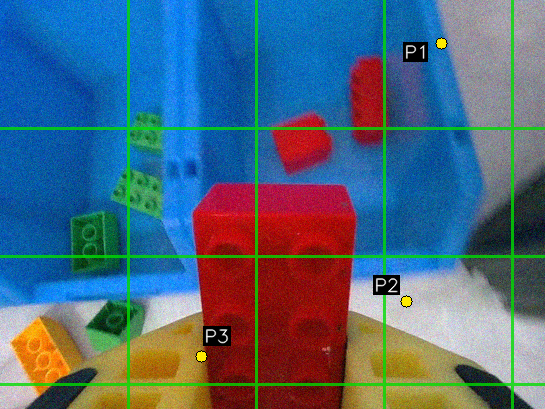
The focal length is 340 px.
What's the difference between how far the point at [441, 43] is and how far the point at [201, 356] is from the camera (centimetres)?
My estimate is 11.2 cm.
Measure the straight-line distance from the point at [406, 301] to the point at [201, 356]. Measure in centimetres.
The distance is about 22.4 cm.
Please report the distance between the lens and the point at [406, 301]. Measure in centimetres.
Roughly 25.3 cm.
